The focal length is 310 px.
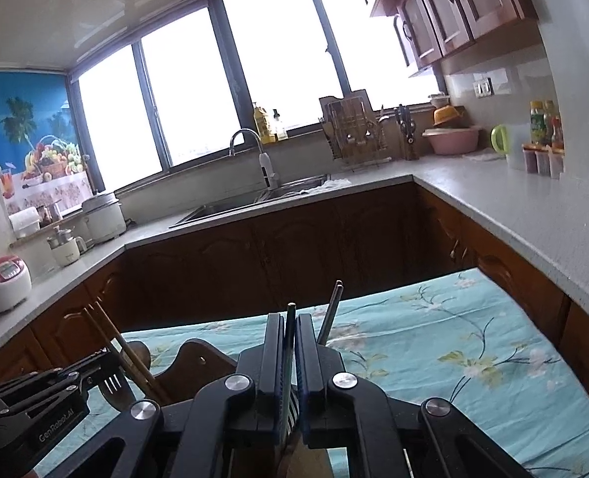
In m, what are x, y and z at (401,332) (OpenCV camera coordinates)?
(0.152, 0.132, 0.402)

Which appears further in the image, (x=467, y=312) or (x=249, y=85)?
(x=249, y=85)

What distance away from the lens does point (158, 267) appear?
1413 mm

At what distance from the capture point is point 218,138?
75.11 inches

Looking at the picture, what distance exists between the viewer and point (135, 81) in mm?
1788

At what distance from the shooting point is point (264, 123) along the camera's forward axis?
1.68 meters

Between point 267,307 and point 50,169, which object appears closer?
point 267,307

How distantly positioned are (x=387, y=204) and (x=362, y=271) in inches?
12.49

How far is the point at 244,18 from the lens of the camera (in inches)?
63.53

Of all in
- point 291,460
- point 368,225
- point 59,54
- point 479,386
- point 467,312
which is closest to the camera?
point 291,460

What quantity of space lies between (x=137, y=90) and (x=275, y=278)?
1.70 metres

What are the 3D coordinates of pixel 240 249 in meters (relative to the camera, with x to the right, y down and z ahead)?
(-0.238, 0.048, 1.340)

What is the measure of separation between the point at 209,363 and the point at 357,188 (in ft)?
3.58

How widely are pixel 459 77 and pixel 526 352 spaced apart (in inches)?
66.52

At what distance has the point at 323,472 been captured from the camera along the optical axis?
18.3cm

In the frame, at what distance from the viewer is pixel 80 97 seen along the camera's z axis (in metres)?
1.81

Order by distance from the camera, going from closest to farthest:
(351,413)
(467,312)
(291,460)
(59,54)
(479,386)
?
(351,413)
(291,460)
(479,386)
(467,312)
(59,54)

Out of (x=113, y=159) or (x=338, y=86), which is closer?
(x=338, y=86)

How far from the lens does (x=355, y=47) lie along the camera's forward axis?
1.62m

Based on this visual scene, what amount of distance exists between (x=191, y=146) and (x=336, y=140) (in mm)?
1034

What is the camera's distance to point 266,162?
1.61 m

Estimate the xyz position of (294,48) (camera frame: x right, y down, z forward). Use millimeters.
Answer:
(12, -1209, 1670)

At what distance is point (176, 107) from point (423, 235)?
5.722 ft
